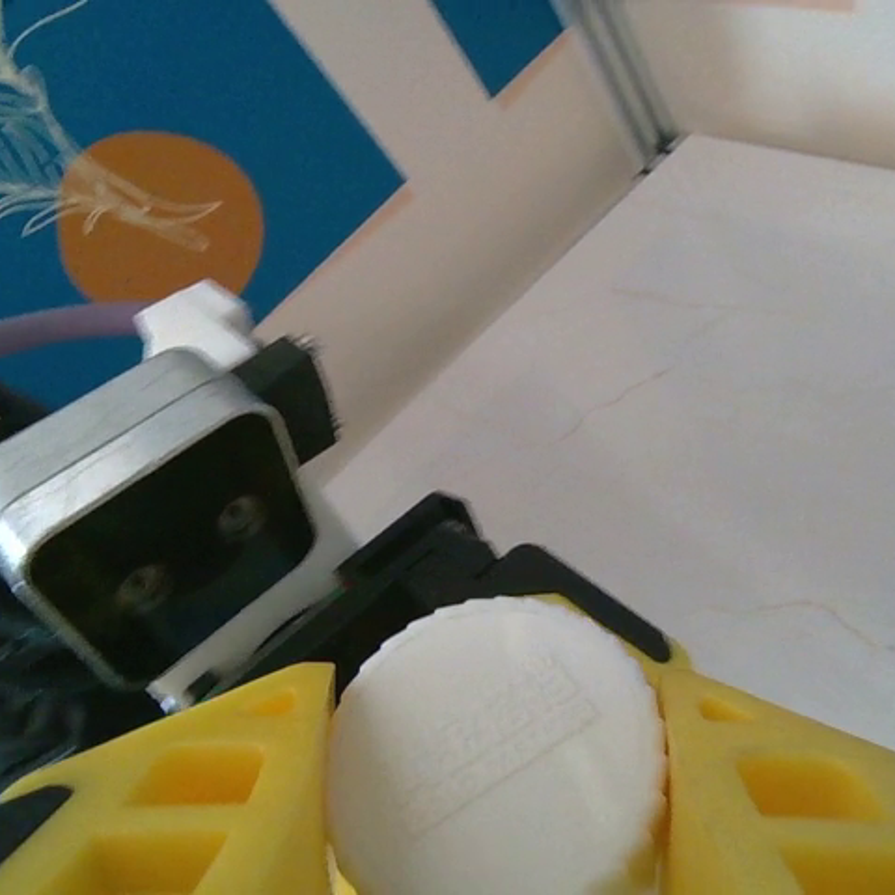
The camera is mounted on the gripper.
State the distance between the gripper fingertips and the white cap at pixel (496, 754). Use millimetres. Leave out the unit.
14

